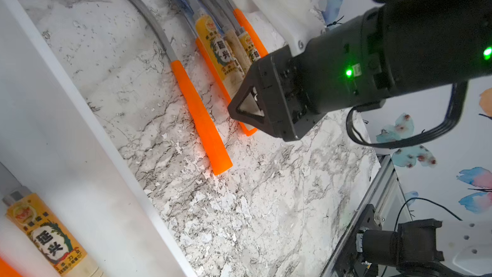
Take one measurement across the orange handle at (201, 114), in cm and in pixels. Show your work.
Real size ≈ 14.4 cm
Edge pixels: (180, 61), (224, 171)
Size in pixels = √((224 - 180)² + (171 - 61)²) = 118 px
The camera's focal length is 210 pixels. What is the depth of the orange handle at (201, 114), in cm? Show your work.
Distance from the camera = focal length · real size / size in pixels = 210 · 14.4 / 118 = 25.6 cm
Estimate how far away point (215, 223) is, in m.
0.279
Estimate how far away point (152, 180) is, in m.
0.240
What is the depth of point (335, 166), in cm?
46.0
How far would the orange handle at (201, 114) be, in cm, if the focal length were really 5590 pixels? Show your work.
Distance from the camera = focal length · real size / size in pixels = 5590 · 14.4 / 118 = 682.2 cm
